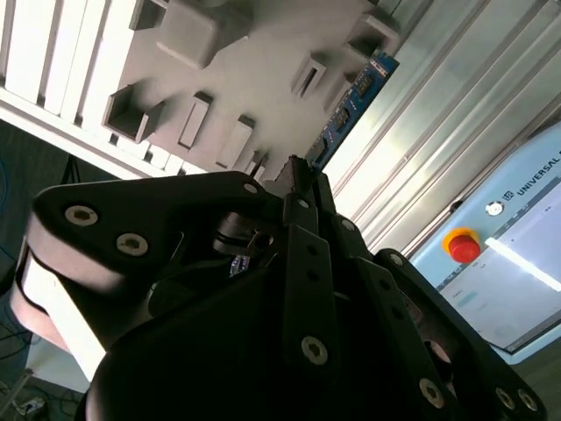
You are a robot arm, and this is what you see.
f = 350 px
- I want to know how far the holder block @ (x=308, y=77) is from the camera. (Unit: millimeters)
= 305
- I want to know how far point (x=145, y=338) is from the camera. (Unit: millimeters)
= 60
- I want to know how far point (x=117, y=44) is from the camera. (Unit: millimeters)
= 321
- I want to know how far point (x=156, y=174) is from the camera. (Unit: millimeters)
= 394
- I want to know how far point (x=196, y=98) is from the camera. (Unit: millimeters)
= 326
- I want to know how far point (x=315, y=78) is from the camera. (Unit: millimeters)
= 298
